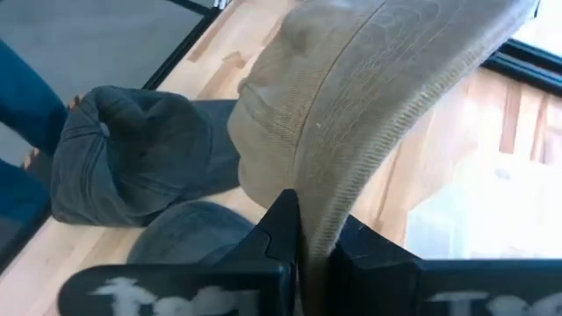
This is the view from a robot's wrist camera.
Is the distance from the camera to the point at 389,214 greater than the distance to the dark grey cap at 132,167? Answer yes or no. Yes.
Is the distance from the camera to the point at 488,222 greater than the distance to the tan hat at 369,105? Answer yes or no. Yes.
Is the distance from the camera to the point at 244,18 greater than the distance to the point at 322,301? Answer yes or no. Yes.
